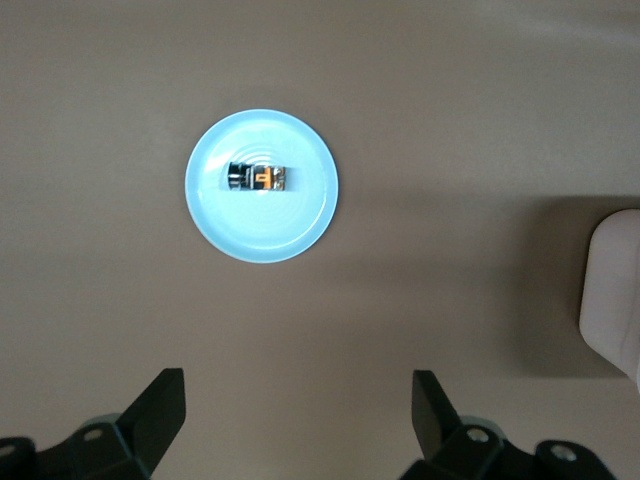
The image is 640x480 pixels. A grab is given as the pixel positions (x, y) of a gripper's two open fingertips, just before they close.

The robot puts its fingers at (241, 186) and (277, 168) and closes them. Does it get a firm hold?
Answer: No

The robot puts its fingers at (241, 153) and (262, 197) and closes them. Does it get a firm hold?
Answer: Yes

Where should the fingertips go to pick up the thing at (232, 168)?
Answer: [[258, 156], [259, 197]]

